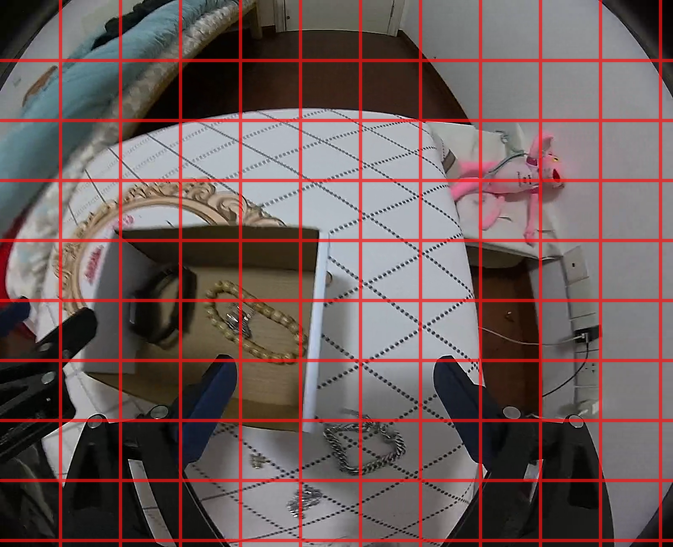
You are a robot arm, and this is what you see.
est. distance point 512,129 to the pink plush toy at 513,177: 26.5 centimetres
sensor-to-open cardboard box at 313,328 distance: 13.8 centimetres
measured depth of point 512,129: 57.9 centimetres
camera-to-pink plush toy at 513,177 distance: 51.1 centimetres
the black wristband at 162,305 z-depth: 20.3 centimetres
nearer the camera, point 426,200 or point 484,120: Point 426,200
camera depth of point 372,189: 25.1 centimetres
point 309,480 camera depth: 17.1 centimetres
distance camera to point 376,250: 23.1 centimetres
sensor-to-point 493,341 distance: 64.8 centimetres
